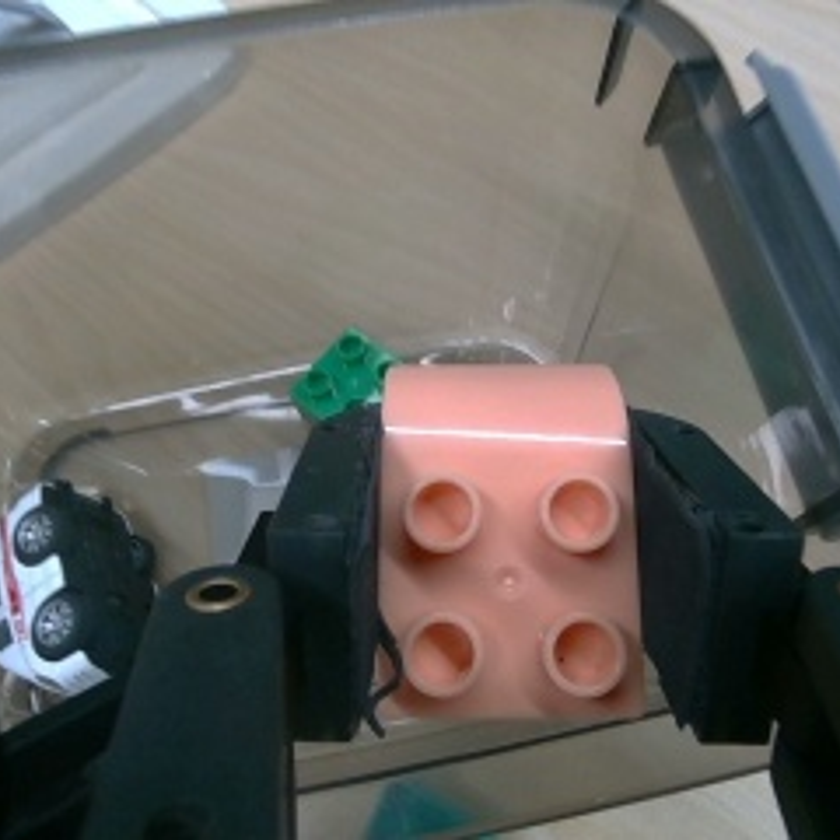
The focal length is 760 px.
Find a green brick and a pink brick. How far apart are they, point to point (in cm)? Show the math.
Green brick: pixel (341, 372), depth ≈ 25.0 cm
Pink brick: pixel (502, 540), depth ≈ 9.7 cm
Difference across the image ≈ 5.0 cm
Depth difference = 25.0 - 9.7 = 15.3 cm
Distance = sqrt(difference across the image^2 + depth difference^2) = sqrt(5.0^2 + 15.3^2) = 16.1 cm
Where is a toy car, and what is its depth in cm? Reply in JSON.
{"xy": [54, 582], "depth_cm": 19.9}
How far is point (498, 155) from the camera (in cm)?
20.7
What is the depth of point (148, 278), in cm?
23.7
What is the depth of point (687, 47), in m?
0.16
